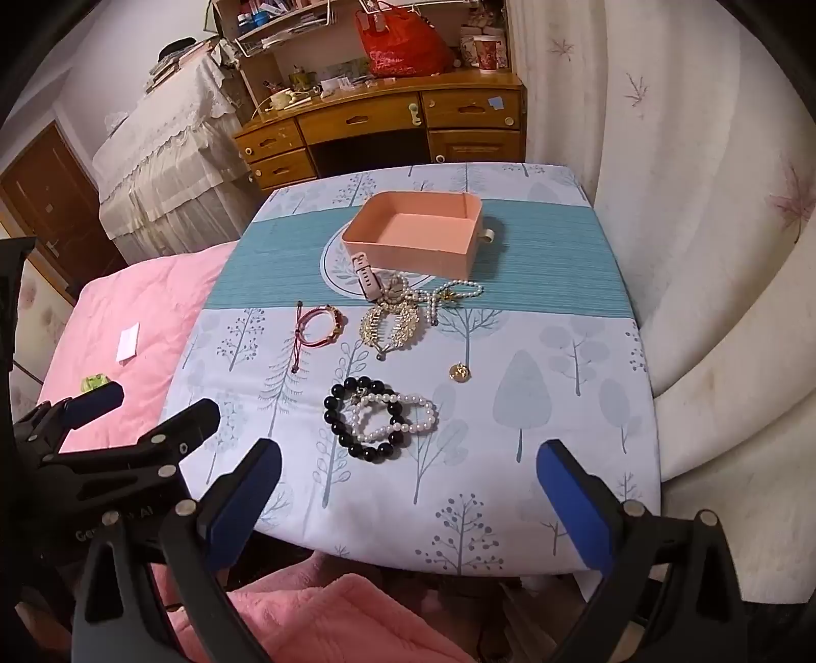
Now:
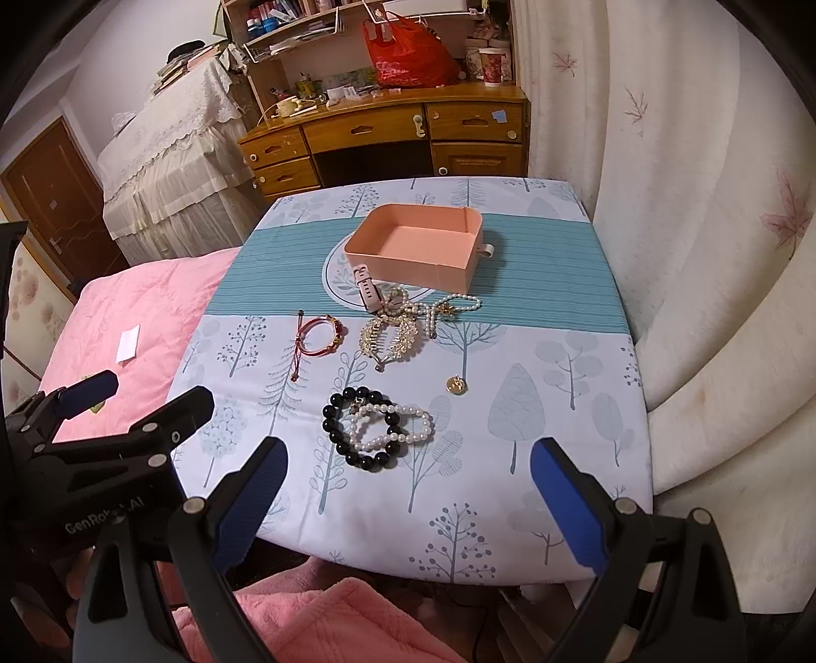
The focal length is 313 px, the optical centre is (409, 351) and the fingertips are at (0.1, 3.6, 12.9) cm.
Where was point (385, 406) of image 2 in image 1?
[387, 396]
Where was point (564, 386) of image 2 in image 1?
[569, 373]
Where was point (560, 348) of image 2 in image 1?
[565, 333]
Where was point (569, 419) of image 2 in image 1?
[576, 406]
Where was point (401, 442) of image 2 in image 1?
[404, 432]
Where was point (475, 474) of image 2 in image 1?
[481, 463]
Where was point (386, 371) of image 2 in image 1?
[388, 359]
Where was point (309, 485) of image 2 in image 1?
[312, 479]
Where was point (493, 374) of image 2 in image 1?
[497, 361]
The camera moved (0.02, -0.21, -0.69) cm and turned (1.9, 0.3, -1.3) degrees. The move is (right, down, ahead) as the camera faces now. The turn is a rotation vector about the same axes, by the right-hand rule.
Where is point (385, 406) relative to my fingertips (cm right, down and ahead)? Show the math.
Same point in image 1: (387, 396)
Lens distortion: small
Without the rotation = (387, 396) rotated by (-1.9, -0.3, 1.3) degrees = (384, 406)
Disparity in x = 384 − 385 = -1 px, too small to triangulate
Depth by eye ≈ 30.8 cm
Right of the camera = (x − centre x) × depth / focal length = (385 − 409) × 30.8 / 313 = -2.4 cm
Down from the camera = (y − centre y) × depth / focal length = (406 − 351) × 30.8 / 313 = 5.4 cm
Offset = (right, down, depth) − fingertips = (-2.4, 5.4, 30.8) − (0.1, 3.6, 12.9) = (-2.5, 1.8, 17.9) cm
Would closing now pinch that exact spot? no
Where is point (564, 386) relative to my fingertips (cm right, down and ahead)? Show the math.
Same point in image 1: (569, 373)
Lens distortion: small
Without the rotation = (569, 373) rotated by (-1.9, -0.3, 1.3) degrees = (567, 387)
Disparity in x = 567 − 564 = 3 px, too small to triangulate
Depth by eye ≈ 30.6 cm
Right of the camera ≈ 16.8 cm
Down from the camera ≈ 3.8 cm
Offset = (right, down, depth) − fingertips = (16.8, 3.8, 30.6) − (0.1, 3.6, 12.9) = (16.7, 0.2, 17.7) cm
Would closing now pinch that exact spot? no
